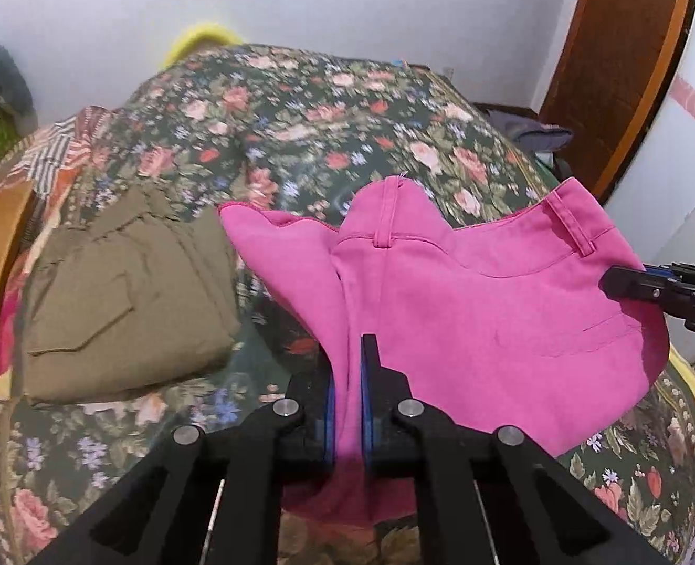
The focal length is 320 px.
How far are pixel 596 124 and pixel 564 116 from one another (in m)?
0.27

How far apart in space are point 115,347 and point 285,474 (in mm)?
199

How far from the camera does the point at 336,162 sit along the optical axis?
309 millimetres

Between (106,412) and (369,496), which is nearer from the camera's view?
(369,496)

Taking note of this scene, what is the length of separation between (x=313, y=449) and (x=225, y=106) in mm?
520

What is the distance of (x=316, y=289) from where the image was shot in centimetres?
11.9

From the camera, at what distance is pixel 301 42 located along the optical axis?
1137 mm

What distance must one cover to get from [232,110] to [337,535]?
1.746ft

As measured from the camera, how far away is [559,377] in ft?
0.42

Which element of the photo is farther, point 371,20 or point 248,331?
point 371,20

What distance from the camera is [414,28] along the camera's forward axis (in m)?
1.21

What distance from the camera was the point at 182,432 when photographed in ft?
0.22

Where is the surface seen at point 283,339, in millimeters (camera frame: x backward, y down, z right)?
(-230, 42, -47)

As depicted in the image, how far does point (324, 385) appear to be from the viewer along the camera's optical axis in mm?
92

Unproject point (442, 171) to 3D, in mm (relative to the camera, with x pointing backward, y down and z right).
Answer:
(-335, -123, 106)

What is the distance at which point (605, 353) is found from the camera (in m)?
0.14

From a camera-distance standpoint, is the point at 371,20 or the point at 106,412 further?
the point at 371,20

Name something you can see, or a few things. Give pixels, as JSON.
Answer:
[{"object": "pink pants", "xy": [479, 304]}]
